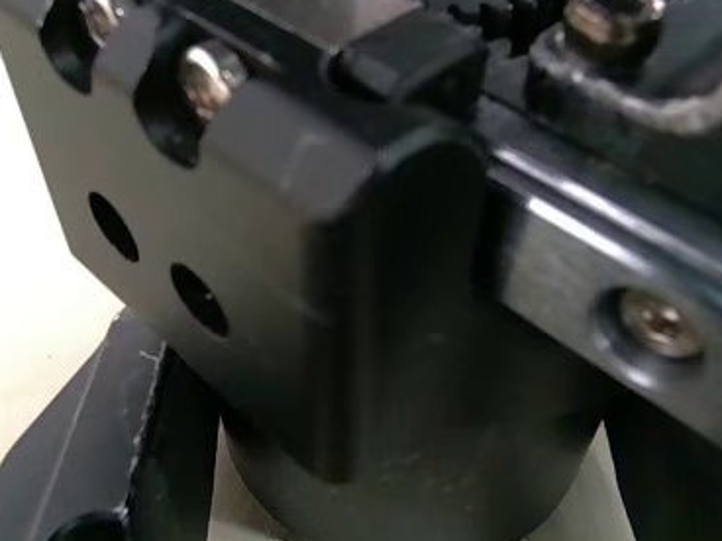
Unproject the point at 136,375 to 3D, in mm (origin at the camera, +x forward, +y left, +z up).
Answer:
(67, 19, -9)

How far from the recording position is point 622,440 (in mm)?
81

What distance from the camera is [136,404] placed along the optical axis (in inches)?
2.53

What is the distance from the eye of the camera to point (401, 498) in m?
0.076

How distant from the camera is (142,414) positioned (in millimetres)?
64

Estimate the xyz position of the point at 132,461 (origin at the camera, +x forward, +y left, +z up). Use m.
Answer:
(0.061, 0.018, -0.015)

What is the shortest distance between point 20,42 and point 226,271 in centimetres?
2.4

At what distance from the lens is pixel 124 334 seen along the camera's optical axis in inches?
2.80

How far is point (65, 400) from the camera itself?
66mm

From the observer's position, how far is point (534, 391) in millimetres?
67

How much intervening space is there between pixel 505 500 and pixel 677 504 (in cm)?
1.6

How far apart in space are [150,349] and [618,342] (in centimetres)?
4.0

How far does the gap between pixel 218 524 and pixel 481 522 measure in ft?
0.102

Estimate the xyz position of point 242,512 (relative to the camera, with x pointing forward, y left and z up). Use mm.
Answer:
(92, 14, -28)

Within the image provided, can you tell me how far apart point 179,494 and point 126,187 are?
2.9 cm

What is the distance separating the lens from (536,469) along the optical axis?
0.259 ft

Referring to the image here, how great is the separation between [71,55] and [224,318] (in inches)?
0.89

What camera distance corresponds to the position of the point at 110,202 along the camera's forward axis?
0.201 feet
